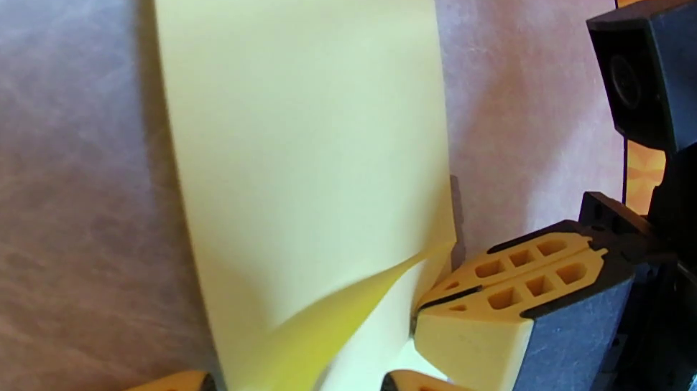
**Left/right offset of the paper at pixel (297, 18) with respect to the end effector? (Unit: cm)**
Right by 1.0 cm.

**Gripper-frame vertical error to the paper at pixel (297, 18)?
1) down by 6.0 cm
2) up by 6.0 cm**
2

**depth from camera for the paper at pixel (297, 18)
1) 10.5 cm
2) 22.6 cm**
1

